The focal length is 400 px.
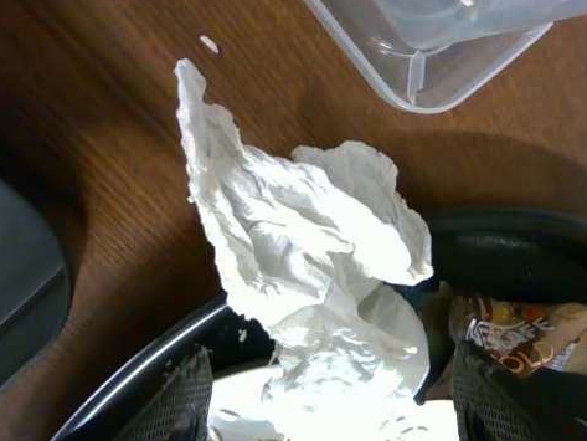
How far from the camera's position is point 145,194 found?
136mm

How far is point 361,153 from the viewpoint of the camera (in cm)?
10.9

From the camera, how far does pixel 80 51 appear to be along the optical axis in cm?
12.4

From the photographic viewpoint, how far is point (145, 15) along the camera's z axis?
0.126 metres

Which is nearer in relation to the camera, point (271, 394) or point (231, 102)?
point (271, 394)

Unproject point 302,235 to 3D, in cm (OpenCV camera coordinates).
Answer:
(0.2, 0.4, 9.6)

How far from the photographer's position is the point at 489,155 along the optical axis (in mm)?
158

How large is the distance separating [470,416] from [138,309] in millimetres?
109

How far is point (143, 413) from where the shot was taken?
6.6 centimetres

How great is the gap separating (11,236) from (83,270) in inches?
0.85

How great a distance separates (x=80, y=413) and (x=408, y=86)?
14.8 cm

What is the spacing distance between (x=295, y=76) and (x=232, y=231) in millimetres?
70

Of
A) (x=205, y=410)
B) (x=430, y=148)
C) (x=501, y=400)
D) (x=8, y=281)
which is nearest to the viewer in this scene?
(x=501, y=400)

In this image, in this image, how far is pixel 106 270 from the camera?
0.452ft

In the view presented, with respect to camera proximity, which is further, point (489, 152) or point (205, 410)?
point (489, 152)

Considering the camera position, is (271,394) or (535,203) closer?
(271,394)

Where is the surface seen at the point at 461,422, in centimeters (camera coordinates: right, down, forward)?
(3.7, 4.5, 8.6)

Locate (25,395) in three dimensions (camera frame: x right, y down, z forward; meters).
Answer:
(-0.088, 0.058, 0.141)

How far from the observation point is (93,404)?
124 mm

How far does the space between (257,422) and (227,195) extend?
98 mm

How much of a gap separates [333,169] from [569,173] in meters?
0.132

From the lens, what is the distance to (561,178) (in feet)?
0.550

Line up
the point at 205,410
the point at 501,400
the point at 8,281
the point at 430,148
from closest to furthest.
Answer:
the point at 501,400 < the point at 205,410 < the point at 8,281 < the point at 430,148
